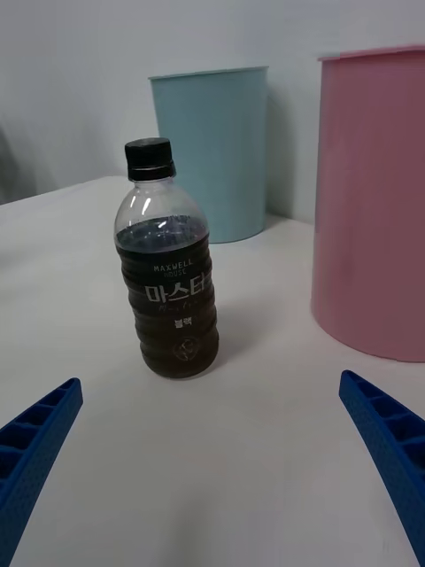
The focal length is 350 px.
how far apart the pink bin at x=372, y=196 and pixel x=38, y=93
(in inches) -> I'd say 49.2 in.
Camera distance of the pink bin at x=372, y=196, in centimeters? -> The camera is 23.2 cm from the pink bin at x=372, y=196.
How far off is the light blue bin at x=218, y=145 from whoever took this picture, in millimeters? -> That's 442 mm.
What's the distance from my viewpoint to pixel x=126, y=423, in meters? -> It's roughly 0.259 m from the lens.
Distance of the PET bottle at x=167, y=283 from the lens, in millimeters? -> Approximately 240 mm.
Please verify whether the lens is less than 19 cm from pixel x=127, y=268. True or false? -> false
